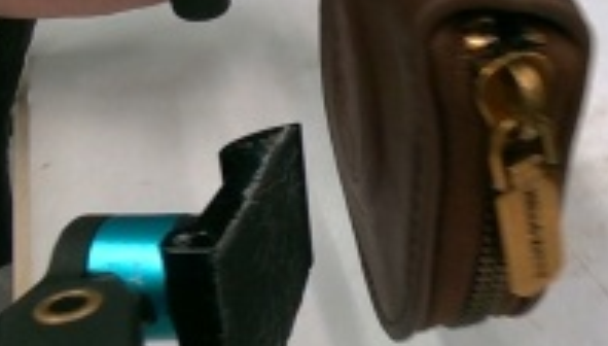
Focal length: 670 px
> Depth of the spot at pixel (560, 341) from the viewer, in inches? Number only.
6.8
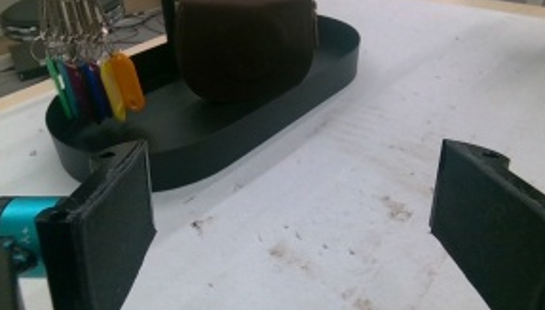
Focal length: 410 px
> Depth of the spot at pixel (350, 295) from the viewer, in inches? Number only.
7.7
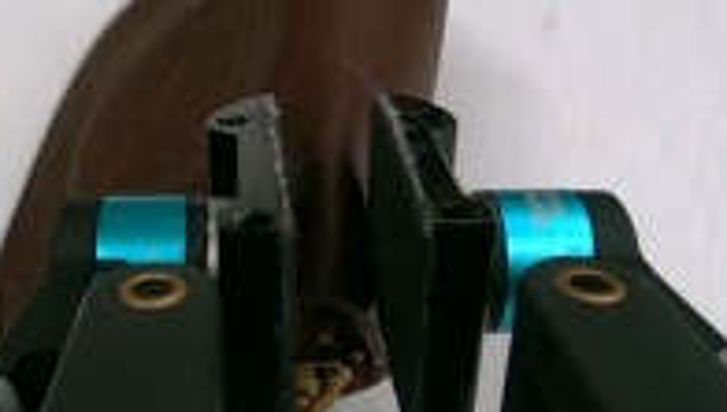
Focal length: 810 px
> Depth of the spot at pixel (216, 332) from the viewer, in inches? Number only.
2.7
